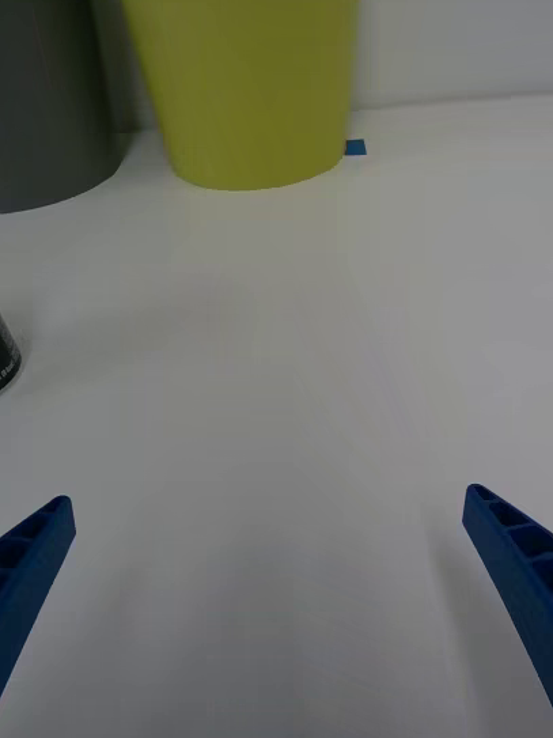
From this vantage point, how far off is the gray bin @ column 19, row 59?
From the viewpoint of this photo, the gray bin @ column 19, row 59 is 0.361 m away.
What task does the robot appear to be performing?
The robot appears to be sorting items into bins, although its gripper is currently empty.
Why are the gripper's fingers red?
They are not red; they are blue.
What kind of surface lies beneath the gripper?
It is a plain, smooth white surface.
